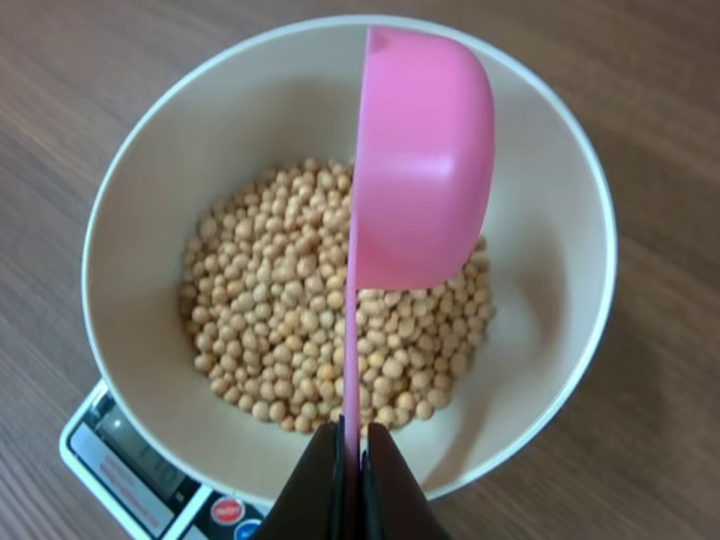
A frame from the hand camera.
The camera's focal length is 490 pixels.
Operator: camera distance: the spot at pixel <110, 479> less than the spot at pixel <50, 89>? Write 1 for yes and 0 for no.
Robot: 1
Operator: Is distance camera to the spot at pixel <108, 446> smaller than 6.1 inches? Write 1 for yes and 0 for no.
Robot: 0
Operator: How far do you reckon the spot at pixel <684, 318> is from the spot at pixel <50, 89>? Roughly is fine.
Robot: 16 inches
